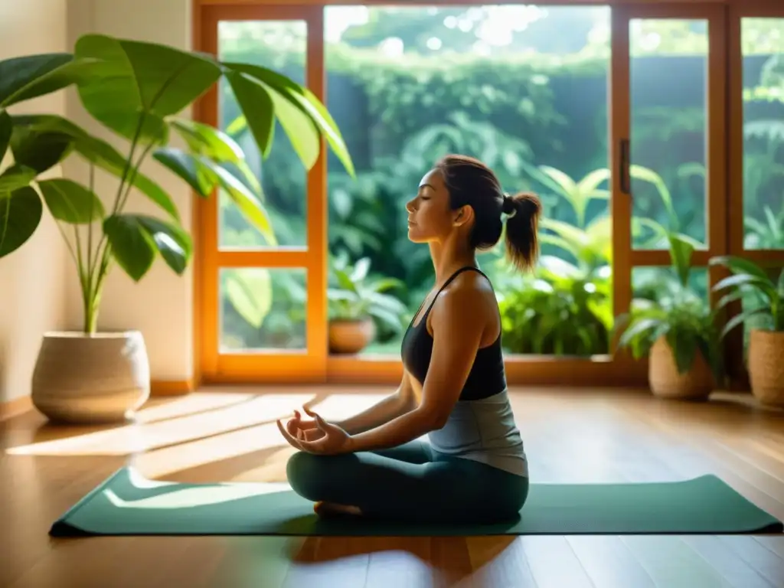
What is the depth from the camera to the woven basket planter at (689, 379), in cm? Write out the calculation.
Opposite edges: (648, 376), (714, 376)
Real size across the line of sight ≈ 30.6 cm
Size in pixels = 714 − 648 = 66 px
Focal length ≈ 920 px
Distance = focal length × real size / size in pixels = 920 × 30.6 / 66 = 426.5 cm
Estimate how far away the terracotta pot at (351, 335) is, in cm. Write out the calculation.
Opposite edges: (328, 334), (375, 334)
Real size across the line of sight ≈ 26.3 cm
Size in pixels = 375 − 328 = 47 px
Distance = focal length × real size / size in pixels = 920 × 26.3 / 47 = 514.8 cm
